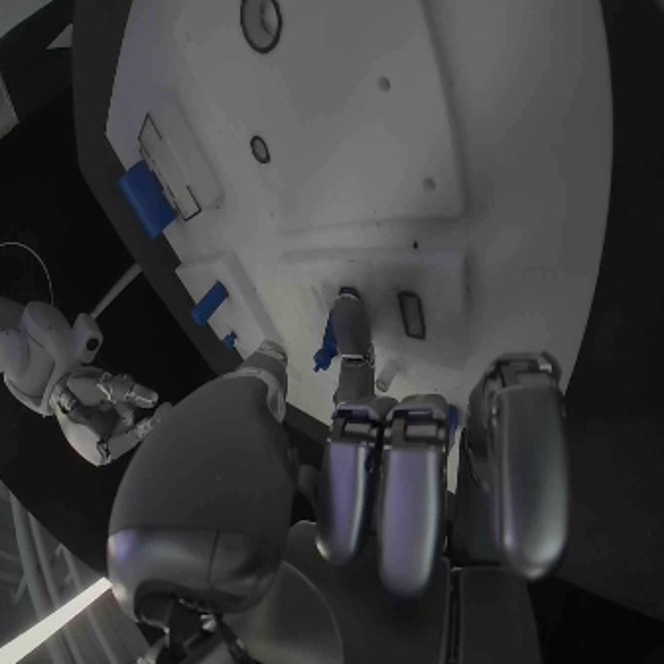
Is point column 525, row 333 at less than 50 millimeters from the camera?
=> No
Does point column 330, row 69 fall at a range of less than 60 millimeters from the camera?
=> No
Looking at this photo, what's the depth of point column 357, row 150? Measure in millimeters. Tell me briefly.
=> 95 millimeters or so.
